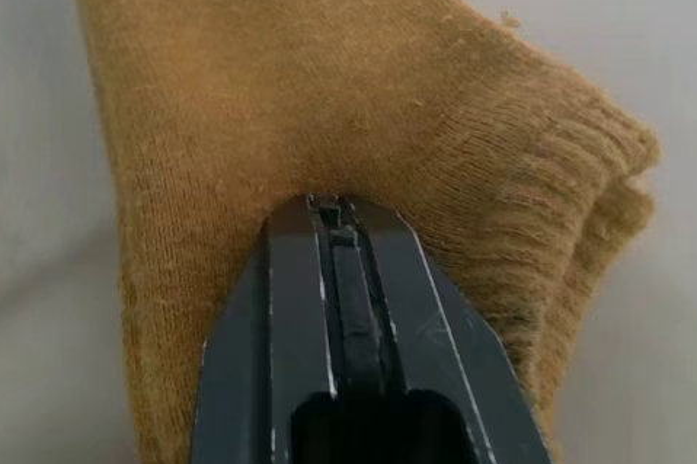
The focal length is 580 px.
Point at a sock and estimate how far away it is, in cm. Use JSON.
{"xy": [281, 54], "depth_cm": 10.8}
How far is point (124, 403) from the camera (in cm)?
9.0
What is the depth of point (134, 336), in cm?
8.1
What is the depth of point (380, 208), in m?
0.087
